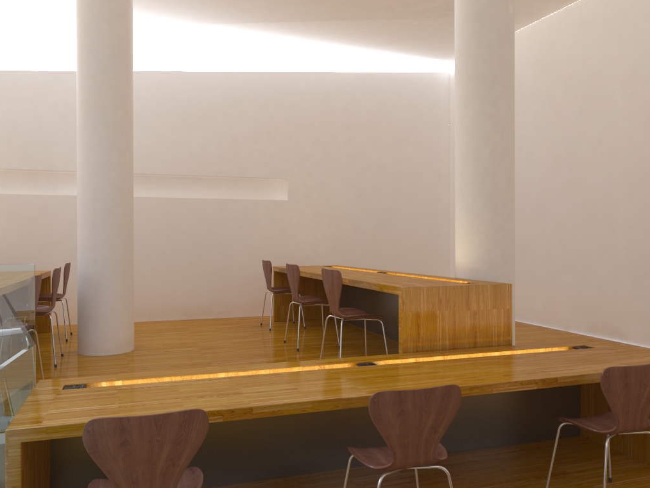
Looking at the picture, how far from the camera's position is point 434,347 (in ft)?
11.1

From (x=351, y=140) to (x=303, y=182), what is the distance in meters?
0.84

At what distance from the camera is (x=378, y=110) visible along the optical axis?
723 centimetres

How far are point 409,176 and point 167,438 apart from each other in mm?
5952

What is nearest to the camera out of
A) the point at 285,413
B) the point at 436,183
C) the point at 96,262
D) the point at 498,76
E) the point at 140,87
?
the point at 285,413

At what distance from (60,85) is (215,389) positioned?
15.9 ft

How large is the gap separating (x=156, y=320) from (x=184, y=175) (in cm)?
167

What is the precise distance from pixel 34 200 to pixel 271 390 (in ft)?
15.2

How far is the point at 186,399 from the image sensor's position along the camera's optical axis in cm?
232

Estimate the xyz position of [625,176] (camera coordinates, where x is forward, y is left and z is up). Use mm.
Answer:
(4885, -2579, 581)

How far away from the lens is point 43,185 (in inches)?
244

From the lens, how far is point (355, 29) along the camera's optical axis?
6231 millimetres

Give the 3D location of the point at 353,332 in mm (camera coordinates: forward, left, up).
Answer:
(5521, -280, -856)

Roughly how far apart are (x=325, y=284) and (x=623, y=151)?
9.67 ft

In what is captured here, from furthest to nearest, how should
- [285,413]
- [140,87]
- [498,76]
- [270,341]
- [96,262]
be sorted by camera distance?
1. [140,87]
2. [270,341]
3. [96,262]
4. [498,76]
5. [285,413]

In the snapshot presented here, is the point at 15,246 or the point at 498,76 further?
the point at 15,246

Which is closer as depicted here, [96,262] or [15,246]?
[96,262]

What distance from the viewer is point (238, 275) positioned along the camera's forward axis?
6.66 m

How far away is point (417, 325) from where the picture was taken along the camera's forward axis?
3.33 m

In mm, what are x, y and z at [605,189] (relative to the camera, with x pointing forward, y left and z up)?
(5090, -2509, 485)

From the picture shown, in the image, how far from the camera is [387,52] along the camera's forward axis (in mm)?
7087

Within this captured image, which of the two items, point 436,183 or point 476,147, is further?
point 436,183

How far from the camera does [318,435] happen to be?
10.1 feet
